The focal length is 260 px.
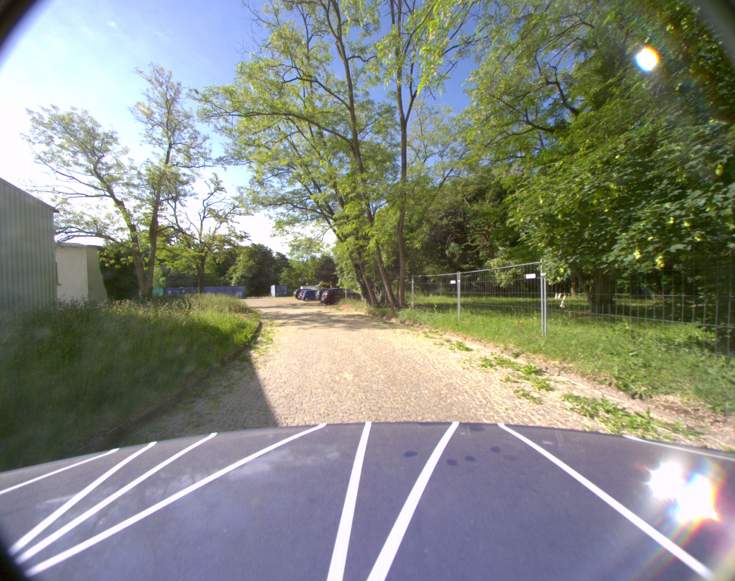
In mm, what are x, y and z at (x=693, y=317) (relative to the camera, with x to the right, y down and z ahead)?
(5526, 417, 4398)

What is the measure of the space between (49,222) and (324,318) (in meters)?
11.0

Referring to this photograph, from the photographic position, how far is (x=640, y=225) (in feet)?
11.0

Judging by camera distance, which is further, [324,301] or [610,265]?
[324,301]

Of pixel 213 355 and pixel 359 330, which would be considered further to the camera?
pixel 359 330

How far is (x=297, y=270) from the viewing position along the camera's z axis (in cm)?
6921

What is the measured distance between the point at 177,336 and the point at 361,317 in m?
9.86

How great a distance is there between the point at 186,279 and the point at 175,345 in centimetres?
8059

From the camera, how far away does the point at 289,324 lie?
12883mm

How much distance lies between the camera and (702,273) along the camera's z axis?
4.20 m

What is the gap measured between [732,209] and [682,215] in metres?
0.57

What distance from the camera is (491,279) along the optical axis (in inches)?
1066

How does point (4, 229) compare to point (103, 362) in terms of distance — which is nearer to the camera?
point (103, 362)

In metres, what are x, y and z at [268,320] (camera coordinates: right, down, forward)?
(-6.06, 1.63, 15.50)

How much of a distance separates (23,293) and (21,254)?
1.12 m

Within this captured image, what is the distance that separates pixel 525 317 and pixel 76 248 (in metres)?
25.5

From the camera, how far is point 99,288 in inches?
691

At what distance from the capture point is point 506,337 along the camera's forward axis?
6382 mm

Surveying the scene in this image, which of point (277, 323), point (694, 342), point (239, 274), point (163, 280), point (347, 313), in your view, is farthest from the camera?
point (239, 274)

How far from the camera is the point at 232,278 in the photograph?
69.5m

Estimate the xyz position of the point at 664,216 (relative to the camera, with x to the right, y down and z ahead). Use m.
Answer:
(3.44, -0.89, 3.00)

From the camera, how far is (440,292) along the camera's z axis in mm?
32609

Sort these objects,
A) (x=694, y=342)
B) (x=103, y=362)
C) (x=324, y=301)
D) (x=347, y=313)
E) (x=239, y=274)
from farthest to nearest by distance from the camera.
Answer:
1. (x=239, y=274)
2. (x=324, y=301)
3. (x=347, y=313)
4. (x=694, y=342)
5. (x=103, y=362)
